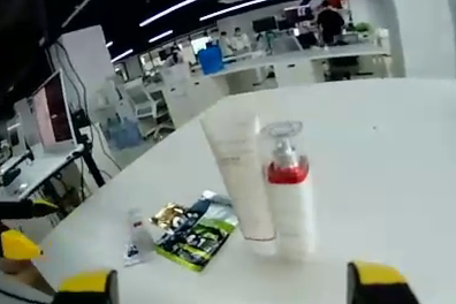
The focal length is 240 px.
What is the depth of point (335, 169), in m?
0.416
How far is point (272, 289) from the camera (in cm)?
24.6
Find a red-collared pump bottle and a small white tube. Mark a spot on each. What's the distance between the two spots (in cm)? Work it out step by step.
Red-collared pump bottle: at (291, 200), depth ≈ 22.5 cm
Small white tube: at (229, 131), depth ≈ 22.7 cm
Offset across the image ≈ 8.9 cm
Depth offset = 22.7 - 22.5 = 0.2 cm
Distance = sqrt(offset across the image^2 + depth offset^2) = sqrt(8.9^2 + 0.2^2) = 8.9 cm
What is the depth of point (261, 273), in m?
0.270
